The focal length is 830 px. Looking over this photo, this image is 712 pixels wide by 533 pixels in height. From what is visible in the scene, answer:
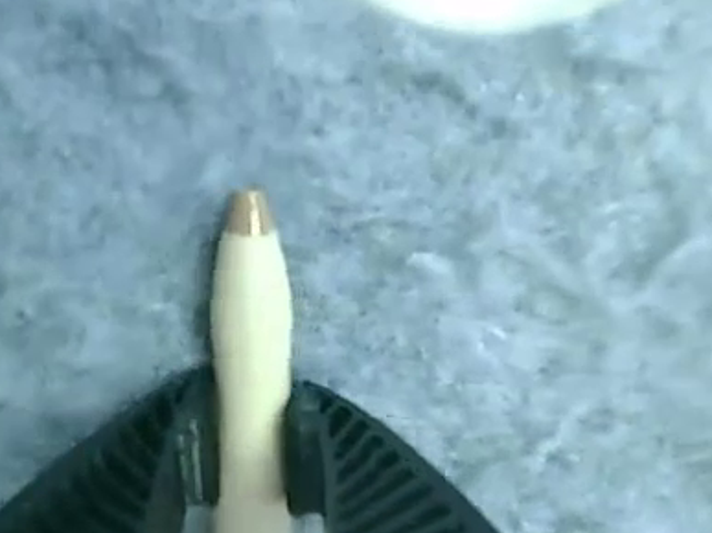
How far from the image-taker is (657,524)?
5.14 inches

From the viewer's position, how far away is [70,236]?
11.0 cm

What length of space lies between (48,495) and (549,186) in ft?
0.245

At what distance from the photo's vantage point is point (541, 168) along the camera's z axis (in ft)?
0.373

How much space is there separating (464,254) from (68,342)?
2.23 inches

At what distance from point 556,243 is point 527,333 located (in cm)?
1.4

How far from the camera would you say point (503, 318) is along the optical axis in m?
0.119

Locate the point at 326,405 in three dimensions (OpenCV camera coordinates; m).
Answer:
(-0.004, 0.019, 0.114)

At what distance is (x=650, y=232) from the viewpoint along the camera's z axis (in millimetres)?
118

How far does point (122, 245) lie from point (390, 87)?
4.2cm

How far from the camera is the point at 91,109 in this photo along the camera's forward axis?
0.347ft

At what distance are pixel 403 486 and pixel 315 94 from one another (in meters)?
0.051

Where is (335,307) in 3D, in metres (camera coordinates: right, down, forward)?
(-0.003, 0.006, 0.116)

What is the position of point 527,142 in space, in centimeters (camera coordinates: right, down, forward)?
(2.3, -1.7, 11.3)

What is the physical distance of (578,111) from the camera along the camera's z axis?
11.2cm

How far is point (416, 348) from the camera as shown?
0.391 feet

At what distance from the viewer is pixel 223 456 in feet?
0.370
